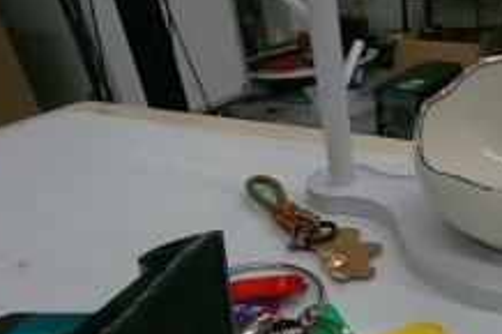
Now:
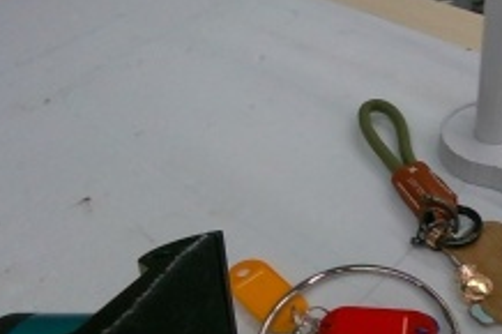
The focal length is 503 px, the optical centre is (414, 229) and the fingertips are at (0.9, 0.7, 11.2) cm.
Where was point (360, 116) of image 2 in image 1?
[247, 187]
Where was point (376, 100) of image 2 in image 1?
[258, 175]
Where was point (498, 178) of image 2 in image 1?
[348, 204]
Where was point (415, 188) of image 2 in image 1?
[288, 214]
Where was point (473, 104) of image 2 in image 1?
[327, 169]
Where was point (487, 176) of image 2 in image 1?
[340, 205]
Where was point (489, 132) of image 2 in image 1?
[339, 177]
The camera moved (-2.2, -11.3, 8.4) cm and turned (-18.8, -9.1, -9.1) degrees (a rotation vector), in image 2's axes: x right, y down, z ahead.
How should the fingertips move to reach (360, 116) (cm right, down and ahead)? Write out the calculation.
Same point in image 1: (247, 187)
Lens distortion: small
With the camera's turn undone = (247, 187) rotated by (18.8, 9.1, 9.1) degrees = (344, -7)
Shift in y = -7 - 116 = -123 px
Pixels from centre = -7 - 229 = -236 px
Depth = (focal length * move down - pixels from centre * move ahead) / shift = (503 * (-11.3) - (-236) * 8.4) / (-123) = (-5683.9 - (-1982.4)) / (-123) = -3701.5 / (-123) = 30.1 cm
Right of the camera = (x - centre x) * depth / focal length = (360 - 414) * 30.1 / 503 = -3.2 cm
Down from the camera = (y - centre y) * depth / focal length = (116 - 229) * 30.1 / 503 = -6.8 cm
Offset = (right, down, depth) - fingertips = (-3.2, -6.8, 30.1) - (0.9, 0.7, 11.2) = (-4.1, -7.5, 18.9) cm
Between the fingers? no
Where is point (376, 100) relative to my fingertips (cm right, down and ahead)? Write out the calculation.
Same point in image 1: (258, 175)
Lens distortion: small
With the camera's turn undone = (258, 175) rotated by (18.8, 9.1, 9.1) degrees = (356, -19)
Shift in y = -19 - 100 = -119 px
Pixels from centre = -19 - 229 = -248 px
Depth = (focal length * move down - pixels from centre * move ahead) / shift = (503 * (-11.3) - (-248) * 8.4) / (-119) = (-5683.9 - (-2083.2)) / (-119) = -3600.7 / (-119) = 30.3 cm
Right of the camera = (x - centre x) * depth / focal length = (376 - 414) * 30.3 / 503 = -2.3 cm
Down from the camera = (y - centre y) * depth / focal length = (100 - 229) * 30.3 / 503 = -7.8 cm
Offset = (right, down, depth) - fingertips = (-2.3, -7.8, 30.3) - (0.9, 0.7, 11.2) = (-3.2, -8.5, 19.1) cm
Between the fingers? no
